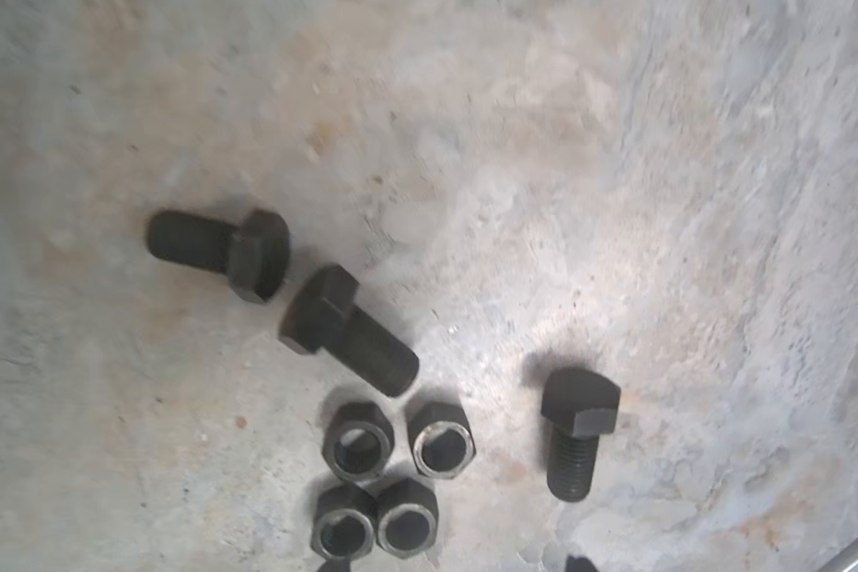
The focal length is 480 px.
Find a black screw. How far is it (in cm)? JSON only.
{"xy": [579, 394], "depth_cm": 15.5}
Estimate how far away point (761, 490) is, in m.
0.195
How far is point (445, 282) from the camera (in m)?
0.155
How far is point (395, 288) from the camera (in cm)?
15.3
